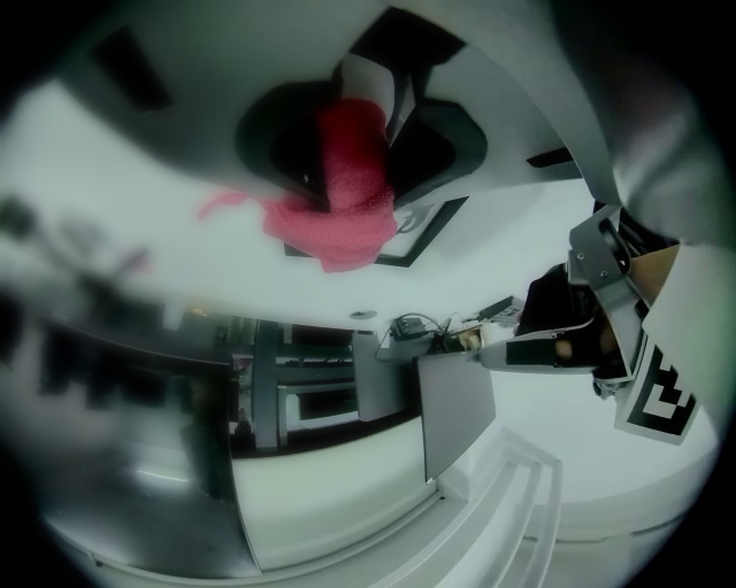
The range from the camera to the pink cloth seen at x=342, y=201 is 8.6 cm.
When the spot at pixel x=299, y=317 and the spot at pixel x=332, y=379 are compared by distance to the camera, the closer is the spot at pixel x=299, y=317.
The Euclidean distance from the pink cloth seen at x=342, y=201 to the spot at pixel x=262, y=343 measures 65.6 cm.
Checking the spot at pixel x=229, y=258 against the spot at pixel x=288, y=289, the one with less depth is the spot at pixel x=229, y=258.
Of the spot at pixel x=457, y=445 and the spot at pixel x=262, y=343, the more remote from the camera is the spot at pixel x=262, y=343.
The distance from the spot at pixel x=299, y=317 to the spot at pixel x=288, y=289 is 13.2 cm.
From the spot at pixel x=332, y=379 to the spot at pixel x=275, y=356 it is 28.2 cm.
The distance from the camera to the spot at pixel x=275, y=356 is 59.5 cm.
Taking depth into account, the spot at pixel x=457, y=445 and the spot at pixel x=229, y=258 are 72.6 cm apart.
